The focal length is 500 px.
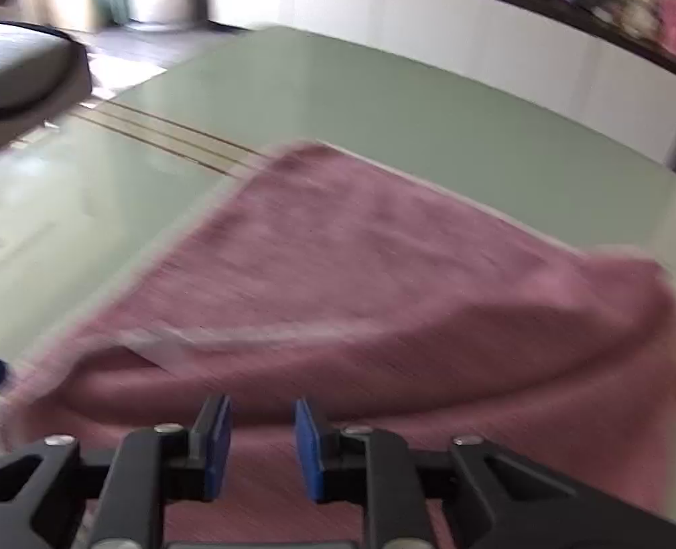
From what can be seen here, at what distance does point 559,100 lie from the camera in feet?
4.887

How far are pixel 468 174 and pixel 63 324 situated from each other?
0.354 metres

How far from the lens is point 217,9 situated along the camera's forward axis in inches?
76.28

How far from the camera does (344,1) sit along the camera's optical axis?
1663 mm

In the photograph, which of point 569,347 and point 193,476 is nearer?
point 193,476

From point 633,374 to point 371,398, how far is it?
16.4 centimetres

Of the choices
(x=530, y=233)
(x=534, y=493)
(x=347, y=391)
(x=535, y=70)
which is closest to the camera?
(x=534, y=493)

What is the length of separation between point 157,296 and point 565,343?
245 mm

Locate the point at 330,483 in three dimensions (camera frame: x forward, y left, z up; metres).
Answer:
(0.091, 0.001, -0.041)

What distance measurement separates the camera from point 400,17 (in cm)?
160.5

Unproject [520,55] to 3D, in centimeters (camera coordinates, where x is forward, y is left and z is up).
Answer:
(146.9, -62.5, 72.2)

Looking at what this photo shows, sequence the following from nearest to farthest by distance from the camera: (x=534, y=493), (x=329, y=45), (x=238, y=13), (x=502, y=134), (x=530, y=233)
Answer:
(x=534, y=493) → (x=530, y=233) → (x=502, y=134) → (x=329, y=45) → (x=238, y=13)

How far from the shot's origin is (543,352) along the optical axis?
25.0 centimetres

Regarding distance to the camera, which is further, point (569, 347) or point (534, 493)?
point (569, 347)

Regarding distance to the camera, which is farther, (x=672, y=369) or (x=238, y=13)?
(x=238, y=13)

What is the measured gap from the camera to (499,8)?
4.621ft

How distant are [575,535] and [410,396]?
0.175 meters

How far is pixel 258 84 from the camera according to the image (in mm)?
535

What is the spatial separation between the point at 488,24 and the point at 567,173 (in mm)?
1257

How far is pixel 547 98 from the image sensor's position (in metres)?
1.507

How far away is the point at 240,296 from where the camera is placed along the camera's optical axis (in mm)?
306

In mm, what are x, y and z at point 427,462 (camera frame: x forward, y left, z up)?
(89, -18, -35)

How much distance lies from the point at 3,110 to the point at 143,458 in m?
0.910
